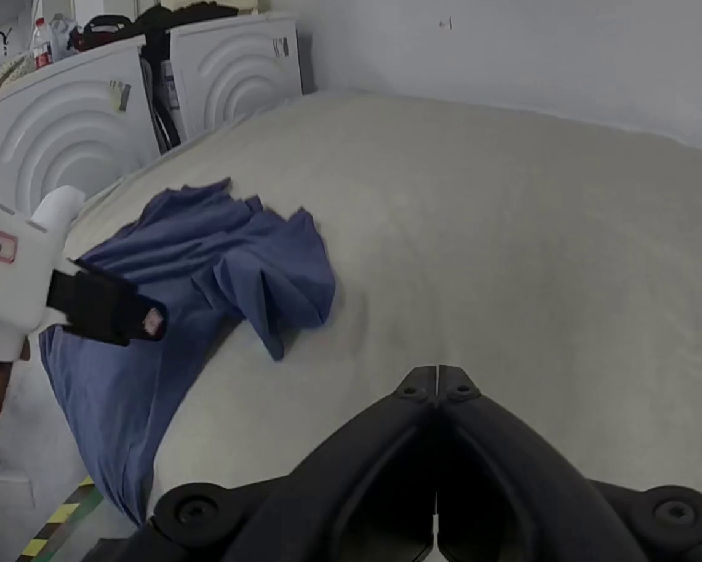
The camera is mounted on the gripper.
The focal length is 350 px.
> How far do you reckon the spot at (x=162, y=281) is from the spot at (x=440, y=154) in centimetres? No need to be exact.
50 cm
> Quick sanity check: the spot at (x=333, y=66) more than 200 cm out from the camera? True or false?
False
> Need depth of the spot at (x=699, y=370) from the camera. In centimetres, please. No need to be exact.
19 cm
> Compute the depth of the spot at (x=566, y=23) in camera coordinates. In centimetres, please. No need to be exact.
68 cm
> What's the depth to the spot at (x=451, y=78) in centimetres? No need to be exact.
102 cm
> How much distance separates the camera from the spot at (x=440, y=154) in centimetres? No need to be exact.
59 cm
